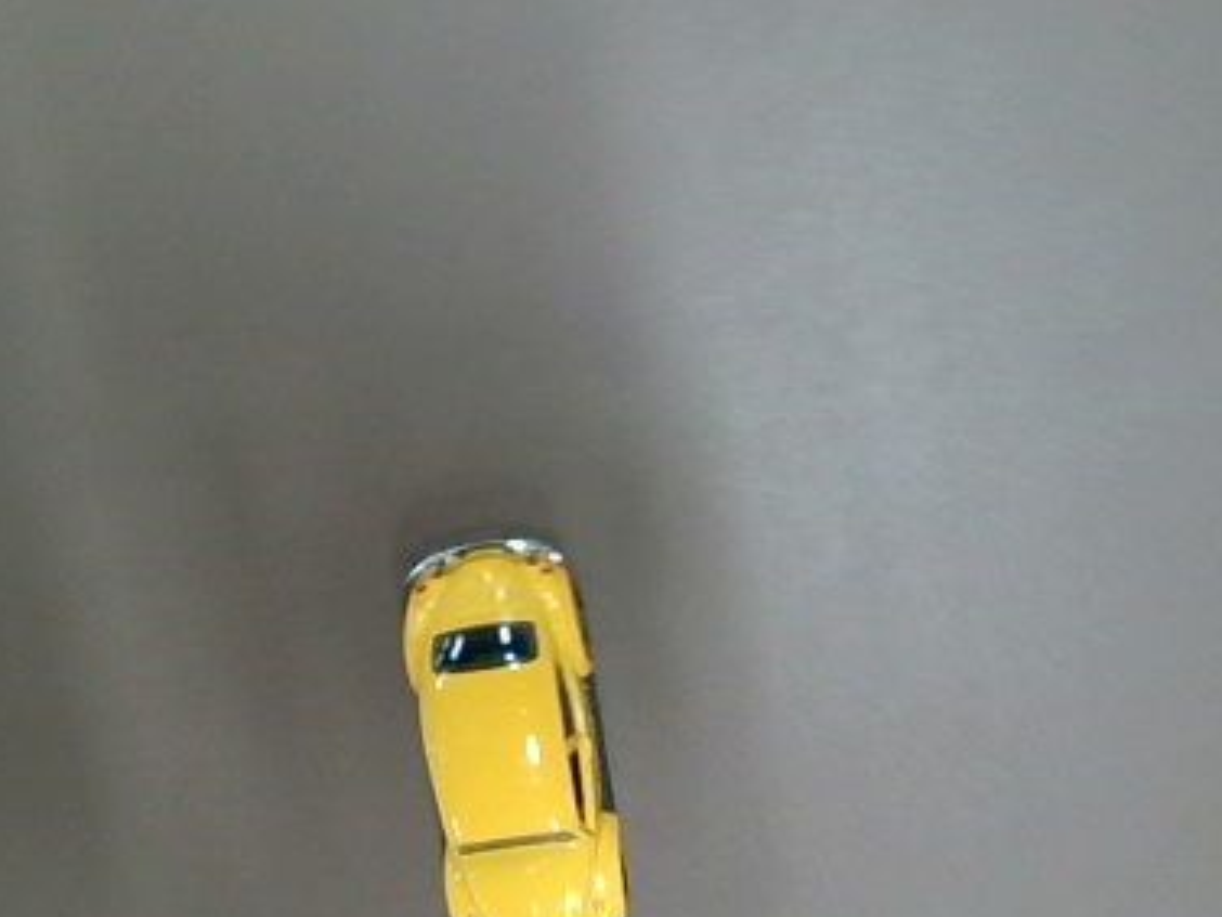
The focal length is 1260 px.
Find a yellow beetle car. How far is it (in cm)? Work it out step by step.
Pixel: (492, 612)
Edge pixels: (425, 761), (598, 732)
Span in pixels = sqrt((598 - 425)^2 + (761 - 732)^2) = 175 px
Actual span ≈ 4.4 cm
Depth = focal length * actual span / span in pixels = 1260 * 4.4 / 175 = 31.7 cm
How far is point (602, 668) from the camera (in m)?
0.340
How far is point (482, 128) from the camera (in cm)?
32.1
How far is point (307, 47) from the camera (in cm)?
32.0
